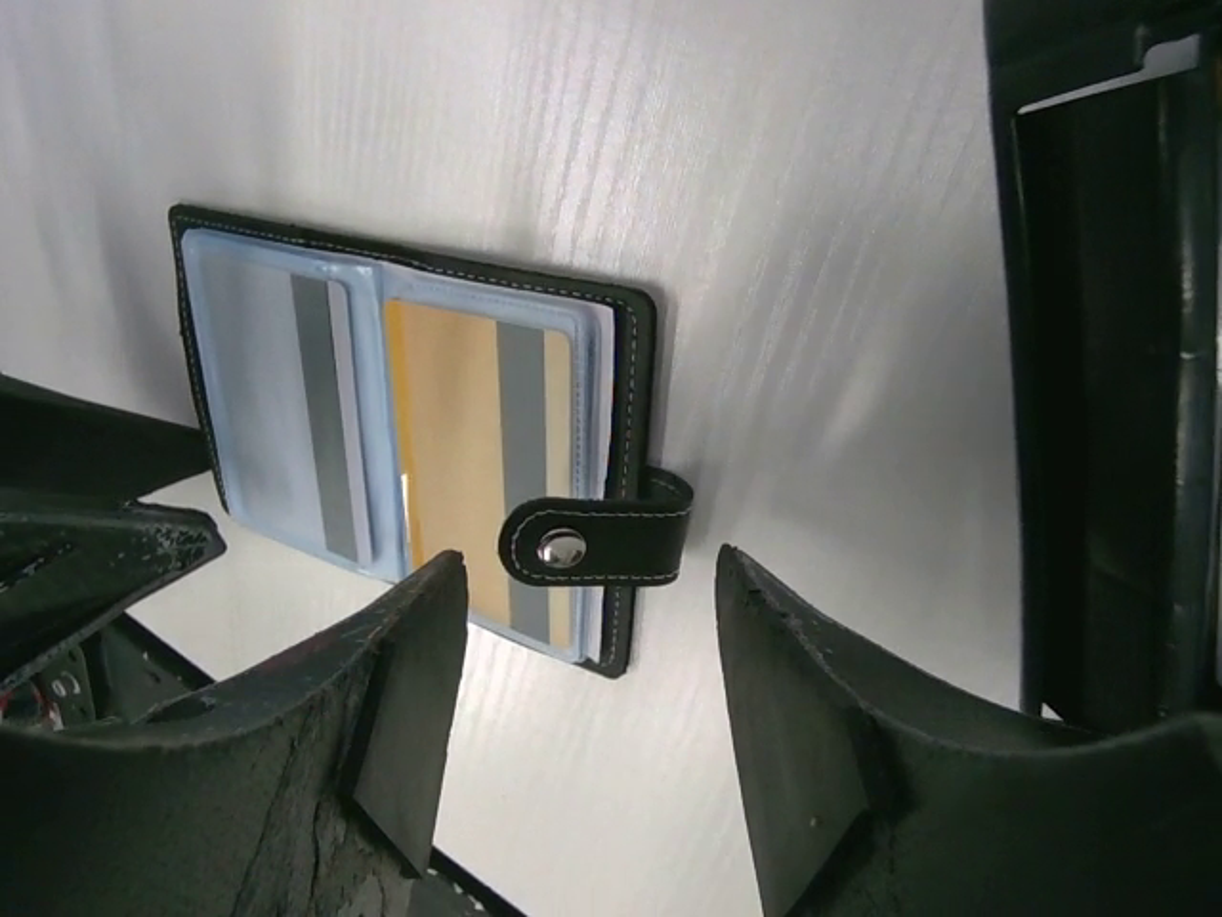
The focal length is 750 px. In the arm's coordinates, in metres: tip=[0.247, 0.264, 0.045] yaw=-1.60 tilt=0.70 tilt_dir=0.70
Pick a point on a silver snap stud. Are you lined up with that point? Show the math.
Silver snap stud: at (562, 549)
Going straight down, the gripper lands at: (605, 555)
Error right in the image ~ -0.007 m
Error up in the image ~ 0.003 m
Image right, in the arm's axes = (cos(yaw), sin(yaw)) = (cos(-1.60), sin(-1.60)) = (-0.029, -1.000)
Image up, in the arm's axes = (-sin(yaw), cos(yaw)) = (1.000, -0.029)
Move = error right * image right + error up * image up = -0.007 * (-0.029, -1.000) + 0.003 * (1.000, -0.029) = (0.003, 0.007) m
Target = tip + move = (0.247, 0.264) + (0.003, 0.007) = (0.250, 0.271) m
Distance to move = sqrt(0.003**2 + 0.007**2) = 0.008 m
Lined up (within 0.02 m)? 0.008 < 0.02, so yes
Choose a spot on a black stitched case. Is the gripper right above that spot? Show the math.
Black stitched case: at (600, 539)
Going straight down, the gripper lands at: (605, 555)
Error right in the image ~ -0.002 m
Error up in the image ~ 0.004 m
Image right, in the arm's axes = (cos(yaw), sin(yaw)) = (cos(-1.60), sin(-1.60)) = (-0.029, -1.000)
Image up, in the arm's axes = (-sin(yaw), cos(yaw)) = (1.000, -0.029)
Move = error right * image right + error up * image up = -0.002 * (-0.029, -1.000) + 0.004 * (1.000, -0.029) = (0.004, 0.002) m
Target = tip + move = (0.247, 0.264) + (0.004, 0.002) = (0.251, 0.266) m
Distance to move = sqrt(0.004**2 + 0.002**2) = 0.004 m
Lined up (within 0.02 m)? 0.004 < 0.02, so yes
